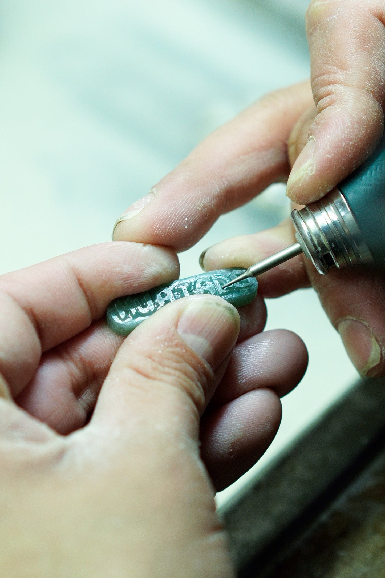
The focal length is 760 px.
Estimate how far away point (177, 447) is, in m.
0.147
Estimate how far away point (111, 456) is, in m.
0.144
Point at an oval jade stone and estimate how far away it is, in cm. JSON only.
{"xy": [176, 290], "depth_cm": 18.3}
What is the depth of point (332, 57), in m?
0.182
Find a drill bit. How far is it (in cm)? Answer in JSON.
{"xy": [268, 263], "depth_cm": 18.4}
